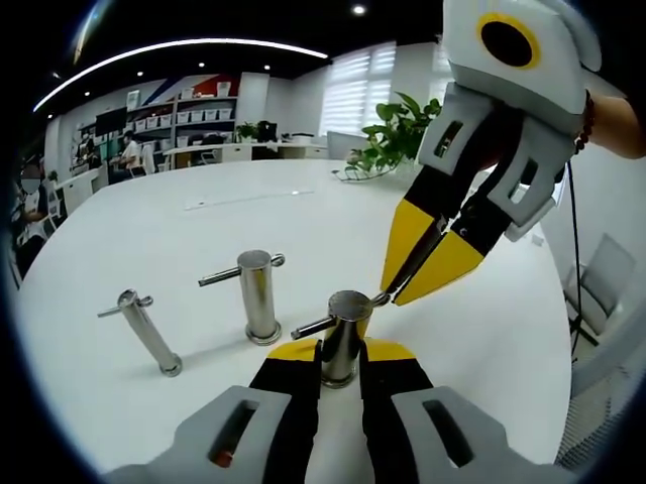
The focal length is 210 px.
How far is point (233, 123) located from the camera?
3928 mm

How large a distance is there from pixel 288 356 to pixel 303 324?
0.072m

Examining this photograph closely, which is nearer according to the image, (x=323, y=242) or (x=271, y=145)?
(x=323, y=242)

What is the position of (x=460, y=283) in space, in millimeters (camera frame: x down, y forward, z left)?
(47, 227, -152)

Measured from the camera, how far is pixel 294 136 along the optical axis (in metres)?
3.355

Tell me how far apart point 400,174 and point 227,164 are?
2.286 feet

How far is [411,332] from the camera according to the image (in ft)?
0.514

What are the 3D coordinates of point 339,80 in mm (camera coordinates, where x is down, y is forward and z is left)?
(-3219, 3244, -72)

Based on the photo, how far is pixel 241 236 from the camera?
25.9 cm

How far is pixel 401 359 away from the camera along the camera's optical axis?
0.078 metres

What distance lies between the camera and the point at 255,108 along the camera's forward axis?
4103mm

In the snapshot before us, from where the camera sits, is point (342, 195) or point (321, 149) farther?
point (321, 149)

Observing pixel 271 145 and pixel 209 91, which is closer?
pixel 271 145

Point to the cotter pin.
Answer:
(314, 325)

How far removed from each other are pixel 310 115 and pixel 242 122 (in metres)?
1.614

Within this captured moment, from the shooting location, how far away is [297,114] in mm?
4491

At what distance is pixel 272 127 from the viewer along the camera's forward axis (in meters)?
3.172

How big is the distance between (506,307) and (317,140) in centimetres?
396.8
